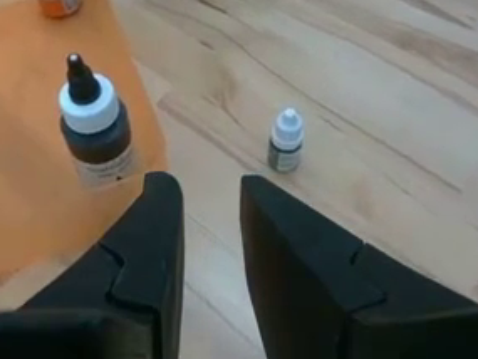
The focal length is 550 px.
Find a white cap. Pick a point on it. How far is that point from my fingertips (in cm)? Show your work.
Where the fingertips would meet: pixel (213, 196), depth ~ 10.9 cm
White cap: pixel (285, 136), depth ~ 31.5 cm
Ahead = object depth - fingertip depth = 31.5 - 10.9 = 20.6 cm
Right of the fingertips ~ 6.2 cm
Down from the fingertips ~ 0.0 cm
Straight-line distance = sqrt(ahead**2 + right**2 + down**2) = sqrt(20.6**2 + 6.2**2 + 0.0**2) = 21.5 cm
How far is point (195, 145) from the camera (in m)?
0.359
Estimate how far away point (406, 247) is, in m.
0.302
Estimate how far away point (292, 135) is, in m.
0.314
